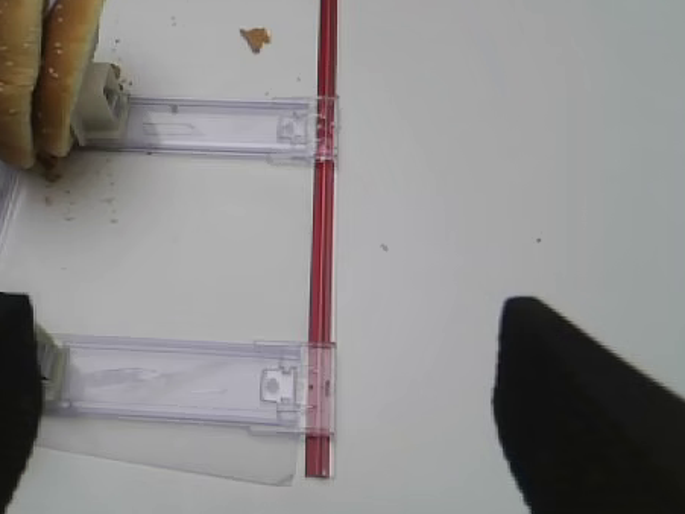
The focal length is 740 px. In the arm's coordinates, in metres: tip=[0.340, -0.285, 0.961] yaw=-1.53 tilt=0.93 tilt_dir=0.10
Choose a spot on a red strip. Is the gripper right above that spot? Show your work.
Red strip: pixel (322, 196)
Going straight down, the gripper lands at: (304, 507)
Offset right in the picture ~ 0.013 m
Offset up in the picture ~ 0.142 m
Picture right, in the arm's axes = (cos(yaw), sin(yaw)) = (cos(-1.53), sin(-1.53)) = (0.041, -0.999)
Picture up, in the arm's axes = (-sin(yaw), cos(yaw)) = (0.999, 0.041)
Move = offset right * picture right + offset up * picture up = 0.013 * (0.041, -0.999) + 0.142 * (0.999, 0.041) = (0.142, -0.007) m
Target = tip + move = (0.340, -0.285) + (0.142, -0.007) = (0.482, -0.292) m
Length of the move = sqrt(0.142**2 + (-0.007)**2) = 0.142 m
Lined up (within 0.02 m)? 0.142 >= 0.02, so no
